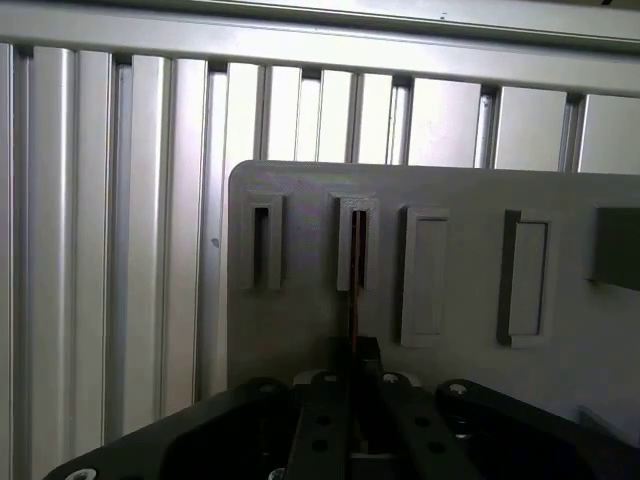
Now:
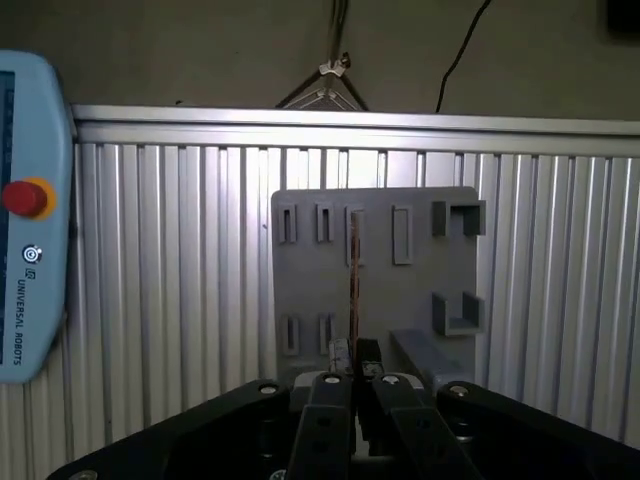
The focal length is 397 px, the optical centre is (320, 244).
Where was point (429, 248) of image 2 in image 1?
[581, 311]
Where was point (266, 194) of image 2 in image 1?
[221, 171]
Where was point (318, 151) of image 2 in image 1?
[346, 78]
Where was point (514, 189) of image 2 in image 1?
out of view
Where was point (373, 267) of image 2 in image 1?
[456, 348]
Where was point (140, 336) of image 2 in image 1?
out of view
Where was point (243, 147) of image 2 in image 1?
[173, 59]
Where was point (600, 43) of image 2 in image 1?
out of view
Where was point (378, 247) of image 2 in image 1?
[470, 304]
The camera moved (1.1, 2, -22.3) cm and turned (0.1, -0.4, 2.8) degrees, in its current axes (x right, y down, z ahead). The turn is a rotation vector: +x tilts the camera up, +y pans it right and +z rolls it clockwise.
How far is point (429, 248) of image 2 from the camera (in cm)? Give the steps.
Match in image 1: (581, 311)
Lens distortion: small
Corrected for the turn = (581, 311) rotated by (-0.1, 0.4, -2.8) degrees = (588, 299)
Disparity in x = 588 − 429 = 159 px
Pixels from centre = 588 − 320 = 268 px
Depth = (focal length × move right − pixels from centre × move ahead) / disparity = (397 × 1.1 − 268 × (-22.3)) / 159 = (436.7 − (-5976.4)) / 159 = 6413.1 / 159 = 40.3 cm
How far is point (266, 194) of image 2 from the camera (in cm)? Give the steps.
Match in image 1: (221, 171)
Lens distortion: small
Corrected for the turn = (221, 171) rotated by (-0.1, 0.4, -2.8) degrees = (221, 177)
Disparity in x = 221 − 266 = -45 px
Pixels from centre = 221 − 320 = -99 px
Depth = (focal length × move right − pixels from centre × move ahead) / disparity = (397 × 1.1 − (-99) × (-22.3)) / (-45) = (436.7 − 2207.7) / (-45) = -1771 / (-45) = 39.4 cm
